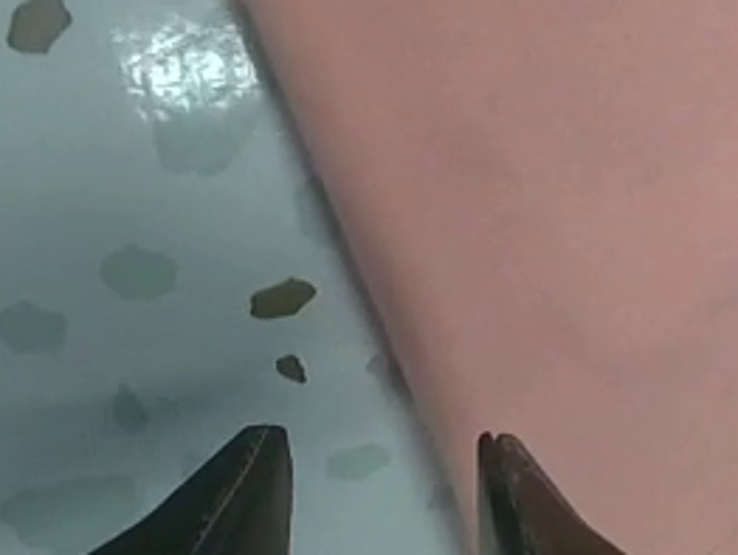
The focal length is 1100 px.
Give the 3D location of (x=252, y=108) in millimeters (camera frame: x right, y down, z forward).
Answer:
(-16, -24, 155)

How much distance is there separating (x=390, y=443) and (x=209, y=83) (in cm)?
7.0

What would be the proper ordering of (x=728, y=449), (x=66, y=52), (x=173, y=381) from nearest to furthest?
(x=66, y=52)
(x=173, y=381)
(x=728, y=449)

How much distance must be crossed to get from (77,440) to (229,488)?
5.4cm

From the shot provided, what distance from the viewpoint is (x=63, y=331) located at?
0.16 m

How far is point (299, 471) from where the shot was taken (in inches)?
7.18

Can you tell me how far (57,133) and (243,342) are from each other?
43 mm

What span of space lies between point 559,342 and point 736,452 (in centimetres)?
5.9

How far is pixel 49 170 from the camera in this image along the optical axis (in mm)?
147

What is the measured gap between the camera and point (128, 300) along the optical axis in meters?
0.16

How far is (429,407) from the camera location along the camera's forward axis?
0.599ft

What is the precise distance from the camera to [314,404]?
0.18 metres

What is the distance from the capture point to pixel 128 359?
0.531ft

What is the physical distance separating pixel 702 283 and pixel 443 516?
0.07m

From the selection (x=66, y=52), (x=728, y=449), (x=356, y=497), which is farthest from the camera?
(x=728, y=449)

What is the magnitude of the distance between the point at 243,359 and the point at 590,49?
73 millimetres

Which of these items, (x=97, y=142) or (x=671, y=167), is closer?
(x=97, y=142)

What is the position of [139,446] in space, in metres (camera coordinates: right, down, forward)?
(-0.034, 0.025, 0.168)

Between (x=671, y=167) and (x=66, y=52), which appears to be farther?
(x=671, y=167)

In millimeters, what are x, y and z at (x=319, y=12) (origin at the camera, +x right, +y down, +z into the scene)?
(-7, -37, 152)

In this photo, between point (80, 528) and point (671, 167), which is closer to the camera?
point (80, 528)

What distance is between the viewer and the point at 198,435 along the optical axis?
0.563ft

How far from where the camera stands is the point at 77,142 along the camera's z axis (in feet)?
0.48
